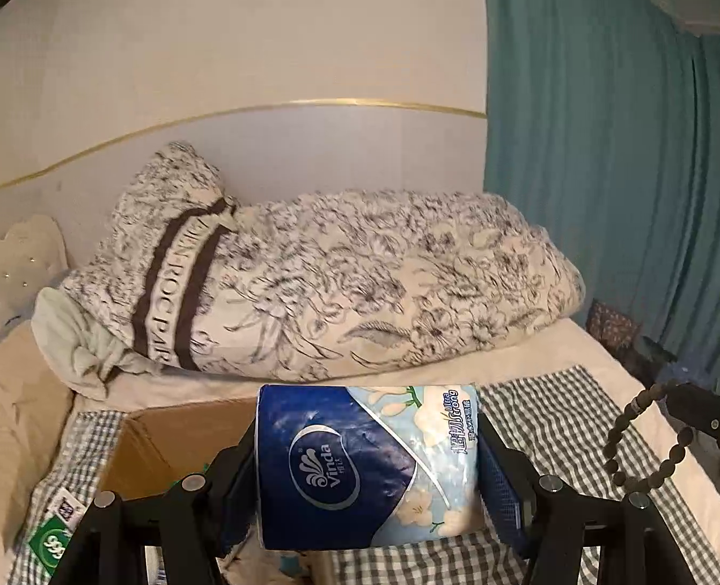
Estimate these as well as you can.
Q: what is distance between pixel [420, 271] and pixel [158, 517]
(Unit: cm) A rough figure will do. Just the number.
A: 67
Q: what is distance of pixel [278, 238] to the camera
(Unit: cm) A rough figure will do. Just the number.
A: 70
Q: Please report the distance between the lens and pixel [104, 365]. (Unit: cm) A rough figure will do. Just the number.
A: 55
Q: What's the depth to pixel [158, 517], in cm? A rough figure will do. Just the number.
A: 6
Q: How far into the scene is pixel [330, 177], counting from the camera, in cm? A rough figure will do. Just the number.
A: 120
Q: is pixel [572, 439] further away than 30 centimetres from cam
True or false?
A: True.
